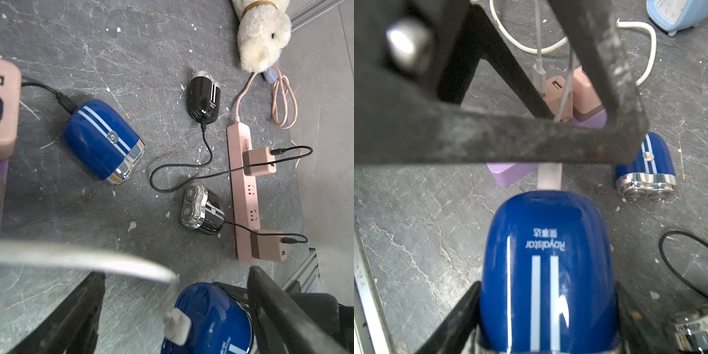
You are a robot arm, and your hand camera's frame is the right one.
How far is the spot at (574, 290) located from the spot at (414, 252)?
Options: 7.6 inches | 3.9 inches | 15.1 inches | 29.9 inches
7.6 inches
How much further from the camera does the spot at (647, 54) appear to be than the blue shaver seen at (547, 245)?
Options: 1.1 inches | 8.8 inches | 2.2 inches | 4.4 inches
8.8 inches
Taking depth into account, what's the distance between the blue shaver seen at (547, 245) and the spot at (357, 288)?
Options: 2.8 inches | 8.8 inches | 4.9 inches | 1.6 inches
8.8 inches
Tell me the distance from the viewpoint to the spot at (411, 253).
Options: 5.4 inches | 8.2 inches
8.2 inches
distance camera the spot at (574, 290)
Options: 18.3 inches | 5.0 inches | 9.5 inches | 2.6 inches
2.6 inches
Which of the two, the spot at (662, 328) or the spot at (414, 252), is further from the camera?
Options: the spot at (414, 252) | the spot at (662, 328)
the spot at (414, 252)
How far into the scene is the spot at (357, 288), counting from the camera?
Options: 3.3 inches | 5.1 inches | 7.9 inches | 12.2 inches
7.9 inches
Find the depth of the spot at (408, 324).
Options: 14.1 inches | 3.6 inches | 7.1 inches | 27.9 inches
7.1 inches
